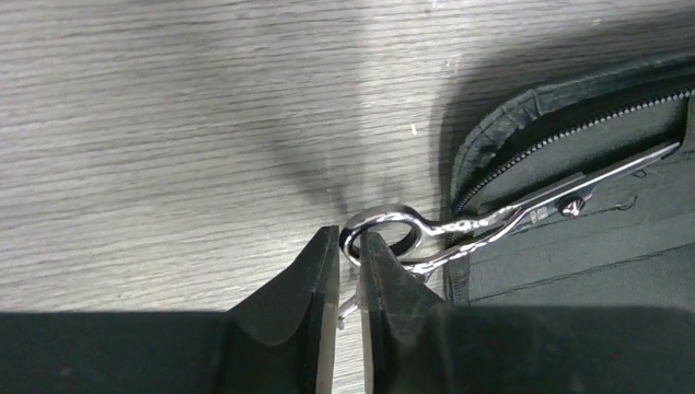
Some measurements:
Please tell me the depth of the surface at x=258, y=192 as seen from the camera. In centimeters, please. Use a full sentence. The surface at x=258, y=192 sits 14.6 centimetres from the camera.
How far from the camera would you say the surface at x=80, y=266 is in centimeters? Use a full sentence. The surface at x=80, y=266 sits 14.9 centimetres from the camera.
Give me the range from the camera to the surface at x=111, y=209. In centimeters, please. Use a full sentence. From where the picture was taken, the surface at x=111, y=209 is about 13.8 centimetres away.
